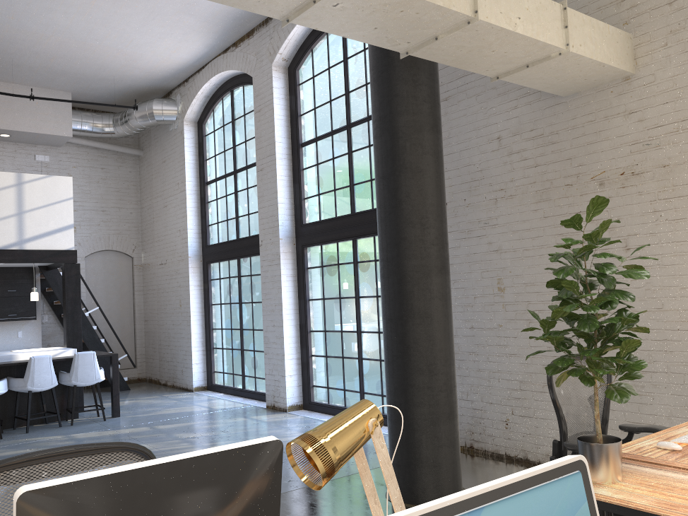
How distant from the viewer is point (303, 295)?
851 centimetres

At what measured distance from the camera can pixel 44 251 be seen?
9.10 meters

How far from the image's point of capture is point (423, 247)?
4486mm

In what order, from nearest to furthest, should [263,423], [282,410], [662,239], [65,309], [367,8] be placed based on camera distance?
[367,8], [662,239], [263,423], [282,410], [65,309]

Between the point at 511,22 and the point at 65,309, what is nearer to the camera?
the point at 511,22

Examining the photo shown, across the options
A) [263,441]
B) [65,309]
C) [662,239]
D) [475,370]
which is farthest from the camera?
[65,309]

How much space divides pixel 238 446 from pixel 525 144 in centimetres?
468

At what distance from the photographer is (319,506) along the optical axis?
448cm

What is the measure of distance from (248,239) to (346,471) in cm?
508

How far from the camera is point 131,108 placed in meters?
10.8

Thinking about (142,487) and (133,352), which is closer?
(142,487)

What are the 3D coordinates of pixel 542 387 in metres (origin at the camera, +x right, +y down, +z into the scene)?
(1.65, 1.08, 5.18)

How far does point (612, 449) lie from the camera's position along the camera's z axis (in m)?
2.30

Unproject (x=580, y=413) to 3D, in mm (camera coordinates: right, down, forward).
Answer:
(1301, 858, 3431)

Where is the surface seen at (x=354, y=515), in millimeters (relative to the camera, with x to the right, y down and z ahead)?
(75, 1757, 4253)

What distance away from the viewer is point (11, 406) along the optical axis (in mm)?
8195

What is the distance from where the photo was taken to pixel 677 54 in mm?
4334

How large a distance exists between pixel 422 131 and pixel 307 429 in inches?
159

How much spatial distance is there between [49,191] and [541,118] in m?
7.20

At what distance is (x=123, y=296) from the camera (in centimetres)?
1253

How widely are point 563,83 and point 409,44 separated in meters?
1.50

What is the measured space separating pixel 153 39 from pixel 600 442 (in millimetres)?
8804

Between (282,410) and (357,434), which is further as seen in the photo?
(282,410)
